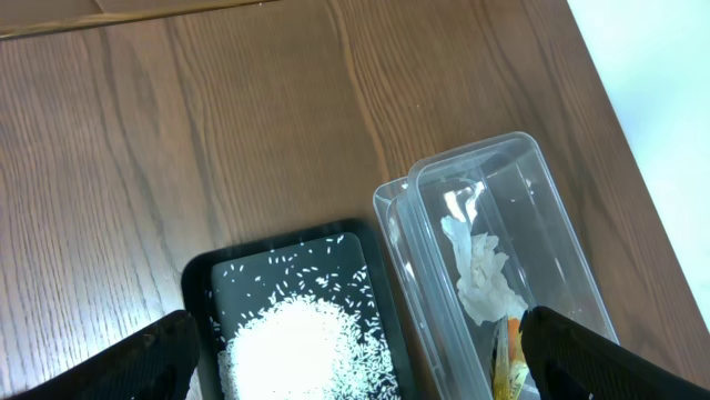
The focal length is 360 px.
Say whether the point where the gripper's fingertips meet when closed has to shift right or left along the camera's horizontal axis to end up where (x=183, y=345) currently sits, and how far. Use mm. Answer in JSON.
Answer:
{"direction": "left", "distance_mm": 41}

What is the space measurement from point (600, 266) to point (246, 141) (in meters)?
0.460

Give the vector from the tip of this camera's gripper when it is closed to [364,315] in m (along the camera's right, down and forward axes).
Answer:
(0.008, 0.088, 0.289)

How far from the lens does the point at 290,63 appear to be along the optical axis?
431 mm

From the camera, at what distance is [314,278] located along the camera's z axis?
0.384 meters

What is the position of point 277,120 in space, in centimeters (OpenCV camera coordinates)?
(-9.2, -9.2, 41.5)

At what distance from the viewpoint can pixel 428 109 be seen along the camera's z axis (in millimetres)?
453

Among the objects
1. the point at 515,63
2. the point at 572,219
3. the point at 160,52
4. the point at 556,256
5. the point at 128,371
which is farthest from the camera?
the point at 515,63

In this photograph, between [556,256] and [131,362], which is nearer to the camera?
[131,362]

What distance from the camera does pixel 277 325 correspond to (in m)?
0.368

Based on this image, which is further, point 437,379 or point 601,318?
point 437,379

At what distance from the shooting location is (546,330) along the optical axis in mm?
79

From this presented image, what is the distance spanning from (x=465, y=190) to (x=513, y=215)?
0.059 m

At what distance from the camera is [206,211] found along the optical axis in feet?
1.251

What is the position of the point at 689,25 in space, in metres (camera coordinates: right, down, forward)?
(0.375, -0.198, 0.404)

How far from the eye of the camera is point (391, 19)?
1.541 ft

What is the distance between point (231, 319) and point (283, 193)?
0.140m

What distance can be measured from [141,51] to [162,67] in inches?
1.17

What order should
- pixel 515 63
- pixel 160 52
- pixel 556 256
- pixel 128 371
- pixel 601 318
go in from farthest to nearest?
pixel 515 63 → pixel 160 52 → pixel 556 256 → pixel 601 318 → pixel 128 371

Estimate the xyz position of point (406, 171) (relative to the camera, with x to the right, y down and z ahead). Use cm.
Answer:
(5.8, -3.5, 43.0)

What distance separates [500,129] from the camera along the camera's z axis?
1.526 feet

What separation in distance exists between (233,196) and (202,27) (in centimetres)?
20.8

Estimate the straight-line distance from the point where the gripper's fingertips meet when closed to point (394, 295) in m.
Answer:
0.308

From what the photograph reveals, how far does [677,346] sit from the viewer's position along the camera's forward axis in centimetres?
44.9

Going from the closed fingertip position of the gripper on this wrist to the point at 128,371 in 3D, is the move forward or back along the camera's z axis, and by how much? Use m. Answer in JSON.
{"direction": "back", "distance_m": 0.029}

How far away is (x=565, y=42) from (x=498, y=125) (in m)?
0.181

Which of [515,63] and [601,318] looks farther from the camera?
[515,63]
